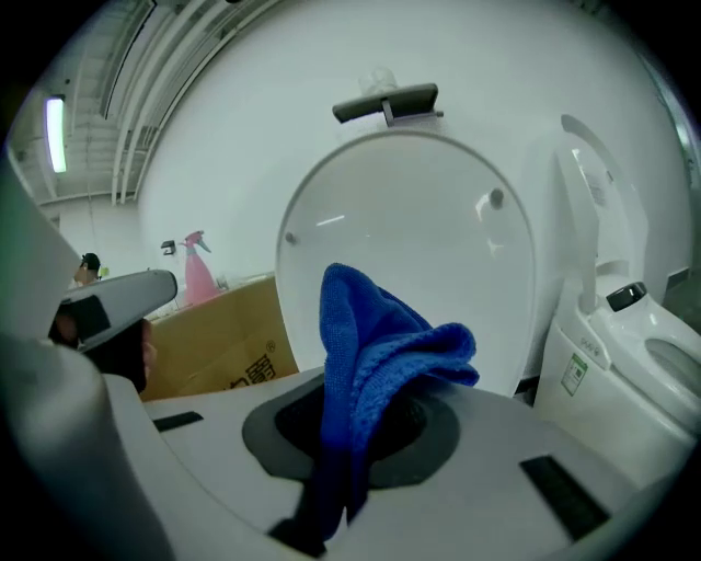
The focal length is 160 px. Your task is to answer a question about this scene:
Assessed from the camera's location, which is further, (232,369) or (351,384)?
(232,369)

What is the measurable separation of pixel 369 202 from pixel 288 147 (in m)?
0.585

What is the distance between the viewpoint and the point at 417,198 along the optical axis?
0.177 m

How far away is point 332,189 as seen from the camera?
0.206 m

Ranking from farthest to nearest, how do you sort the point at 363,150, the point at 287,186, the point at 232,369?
the point at 287,186 > the point at 232,369 > the point at 363,150

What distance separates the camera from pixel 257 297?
16.65 inches

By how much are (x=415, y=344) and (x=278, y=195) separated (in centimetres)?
69.5

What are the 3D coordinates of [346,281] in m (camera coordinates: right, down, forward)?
(-0.005, -0.001, 0.099)

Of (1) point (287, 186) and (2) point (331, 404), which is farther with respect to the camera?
(1) point (287, 186)

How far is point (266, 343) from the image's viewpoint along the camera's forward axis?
0.425 m

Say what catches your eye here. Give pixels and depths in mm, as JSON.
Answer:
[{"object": "bunched blue cloth", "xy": [372, 363], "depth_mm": 76}]

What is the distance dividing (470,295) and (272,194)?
719 millimetres

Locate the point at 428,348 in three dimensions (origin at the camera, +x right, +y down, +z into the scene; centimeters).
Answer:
(4.0, 3.6, 8.1)

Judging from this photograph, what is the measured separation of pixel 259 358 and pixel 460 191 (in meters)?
0.547

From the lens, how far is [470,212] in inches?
6.10

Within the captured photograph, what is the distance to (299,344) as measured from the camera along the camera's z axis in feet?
0.870

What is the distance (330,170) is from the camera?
202 millimetres

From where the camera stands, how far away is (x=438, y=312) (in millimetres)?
191
